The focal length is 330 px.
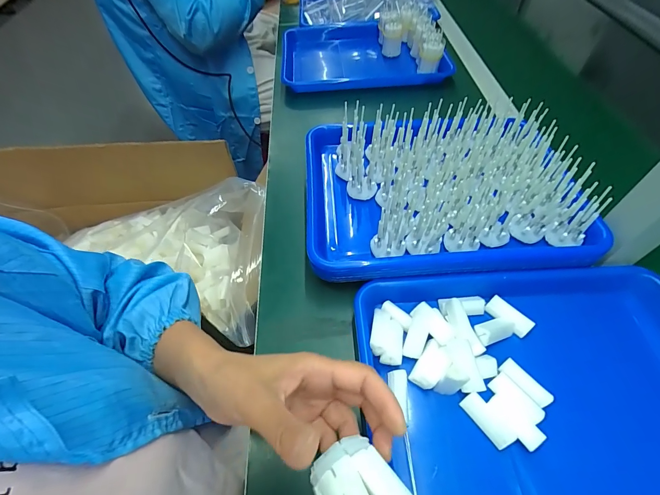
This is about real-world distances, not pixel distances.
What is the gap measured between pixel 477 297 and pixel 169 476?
32.0cm

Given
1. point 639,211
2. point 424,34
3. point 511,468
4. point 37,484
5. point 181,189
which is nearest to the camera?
point 37,484

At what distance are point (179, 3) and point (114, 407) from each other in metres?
0.888

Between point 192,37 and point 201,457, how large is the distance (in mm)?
895

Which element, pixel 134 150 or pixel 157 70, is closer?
pixel 134 150

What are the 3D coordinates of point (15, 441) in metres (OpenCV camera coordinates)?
(-0.151, 0.093, 0.157)

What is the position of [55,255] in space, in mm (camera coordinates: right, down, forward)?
(-231, 7, 276)

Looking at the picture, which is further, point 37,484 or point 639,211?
point 639,211

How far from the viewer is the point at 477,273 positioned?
13.99 inches

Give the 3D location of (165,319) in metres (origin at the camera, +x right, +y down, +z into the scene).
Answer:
(-0.150, 0.065, 0.298)

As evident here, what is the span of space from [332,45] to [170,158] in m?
0.460

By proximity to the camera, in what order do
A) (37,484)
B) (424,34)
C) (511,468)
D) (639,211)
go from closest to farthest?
1. (37,484)
2. (511,468)
3. (639,211)
4. (424,34)

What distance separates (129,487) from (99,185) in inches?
28.43

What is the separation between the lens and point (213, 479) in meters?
0.278

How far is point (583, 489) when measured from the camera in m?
0.268

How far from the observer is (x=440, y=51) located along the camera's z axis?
61.1 cm

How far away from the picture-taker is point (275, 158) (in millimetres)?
578

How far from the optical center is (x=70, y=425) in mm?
183

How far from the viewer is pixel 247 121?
105.9 centimetres

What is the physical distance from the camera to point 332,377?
22.6 cm

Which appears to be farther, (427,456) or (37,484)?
(427,456)

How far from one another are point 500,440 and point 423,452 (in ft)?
0.218

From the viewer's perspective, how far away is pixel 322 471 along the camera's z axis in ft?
0.577
